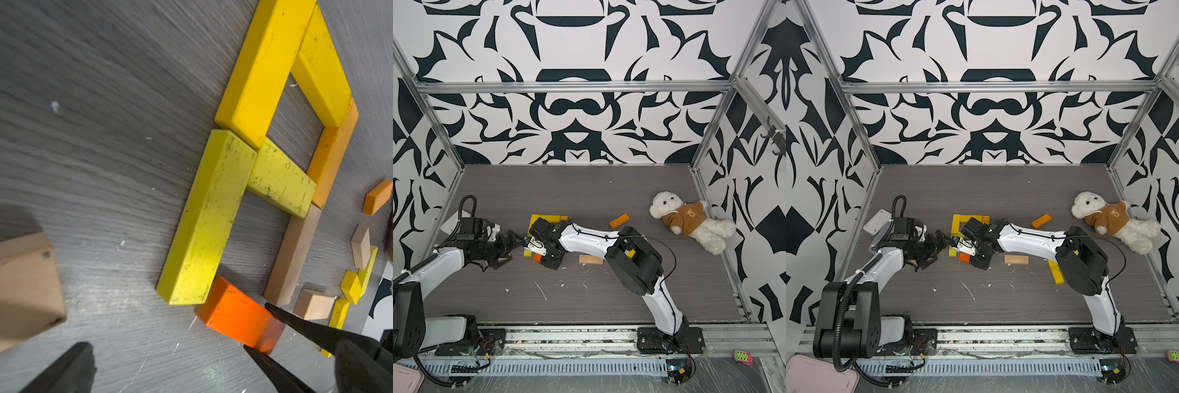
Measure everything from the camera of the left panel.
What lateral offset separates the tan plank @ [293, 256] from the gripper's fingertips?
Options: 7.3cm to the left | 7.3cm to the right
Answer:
7.3cm to the right
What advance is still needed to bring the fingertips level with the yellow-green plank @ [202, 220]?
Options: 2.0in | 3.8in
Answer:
2.0in
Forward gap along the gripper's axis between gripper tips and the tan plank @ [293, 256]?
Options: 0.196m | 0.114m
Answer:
0.114m
